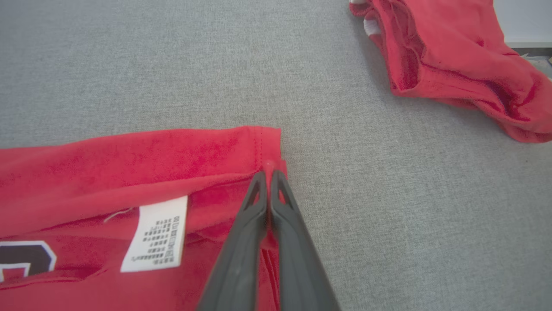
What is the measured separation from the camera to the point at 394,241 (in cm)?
13.6

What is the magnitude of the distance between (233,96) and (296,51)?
0.073m

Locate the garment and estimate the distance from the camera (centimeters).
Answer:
(130, 160), 12.6 centimeters

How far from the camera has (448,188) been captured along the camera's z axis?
149 millimetres

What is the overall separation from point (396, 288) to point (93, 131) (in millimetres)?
230

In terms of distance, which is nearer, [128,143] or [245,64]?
[128,143]

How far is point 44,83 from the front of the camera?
164 millimetres

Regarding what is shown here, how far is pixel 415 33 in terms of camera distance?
133mm

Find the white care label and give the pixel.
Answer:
(155, 235)

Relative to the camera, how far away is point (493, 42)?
180mm

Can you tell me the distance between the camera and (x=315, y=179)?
0.146 meters

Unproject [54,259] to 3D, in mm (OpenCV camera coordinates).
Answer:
(-137, 54, 122)

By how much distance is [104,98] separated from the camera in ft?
0.523

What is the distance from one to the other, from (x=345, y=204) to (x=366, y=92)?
0.316ft

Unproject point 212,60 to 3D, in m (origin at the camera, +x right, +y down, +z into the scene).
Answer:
(-0.055, -0.093, 0.178)

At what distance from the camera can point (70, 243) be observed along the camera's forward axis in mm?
119

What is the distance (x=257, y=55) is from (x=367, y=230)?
0.535 ft

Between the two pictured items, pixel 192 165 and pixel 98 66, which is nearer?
pixel 192 165

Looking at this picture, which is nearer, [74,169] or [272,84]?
[74,169]
